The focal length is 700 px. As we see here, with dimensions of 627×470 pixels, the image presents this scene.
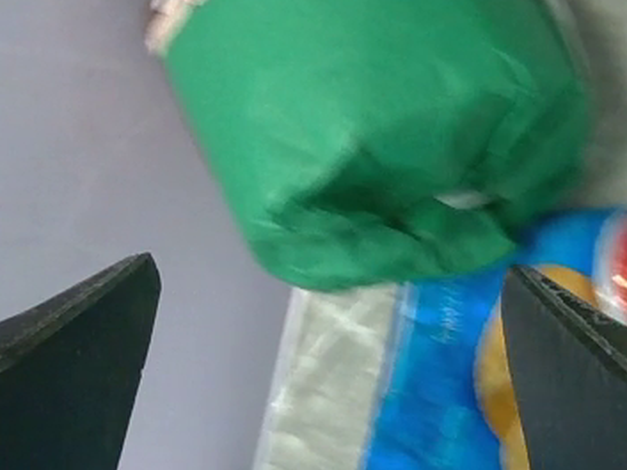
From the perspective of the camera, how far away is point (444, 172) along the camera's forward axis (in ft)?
0.594

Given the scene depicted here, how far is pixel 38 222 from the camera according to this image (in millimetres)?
267

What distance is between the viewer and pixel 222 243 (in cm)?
33.4

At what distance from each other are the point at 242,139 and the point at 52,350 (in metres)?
0.097

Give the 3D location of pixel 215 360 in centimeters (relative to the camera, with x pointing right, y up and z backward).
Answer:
(-4.8, -6.2, -35.2)

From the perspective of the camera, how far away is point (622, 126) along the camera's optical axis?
0.732 ft

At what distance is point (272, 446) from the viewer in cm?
33.7

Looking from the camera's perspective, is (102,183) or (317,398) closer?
(102,183)

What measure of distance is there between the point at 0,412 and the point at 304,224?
0.102 metres

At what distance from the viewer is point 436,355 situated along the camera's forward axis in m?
0.240

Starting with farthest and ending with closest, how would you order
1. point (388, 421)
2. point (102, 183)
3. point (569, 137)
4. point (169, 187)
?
point (169, 187)
point (102, 183)
point (388, 421)
point (569, 137)

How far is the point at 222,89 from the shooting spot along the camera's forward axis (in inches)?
7.73

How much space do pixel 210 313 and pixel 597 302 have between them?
0.192m

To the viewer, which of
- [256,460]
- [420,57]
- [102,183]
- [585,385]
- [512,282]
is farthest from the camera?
[256,460]

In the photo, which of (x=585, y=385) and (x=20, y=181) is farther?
(x=20, y=181)

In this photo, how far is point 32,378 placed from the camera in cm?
9.9

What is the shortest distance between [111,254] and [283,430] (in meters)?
0.115

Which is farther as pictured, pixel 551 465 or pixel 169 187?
pixel 169 187

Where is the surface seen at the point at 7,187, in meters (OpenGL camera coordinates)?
(-0.110, 0.017, -0.255)

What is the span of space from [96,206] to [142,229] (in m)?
0.025

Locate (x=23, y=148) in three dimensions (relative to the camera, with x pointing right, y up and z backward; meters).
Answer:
(-0.104, 0.032, -0.255)

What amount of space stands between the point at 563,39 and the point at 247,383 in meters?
0.249

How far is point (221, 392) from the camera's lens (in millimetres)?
361
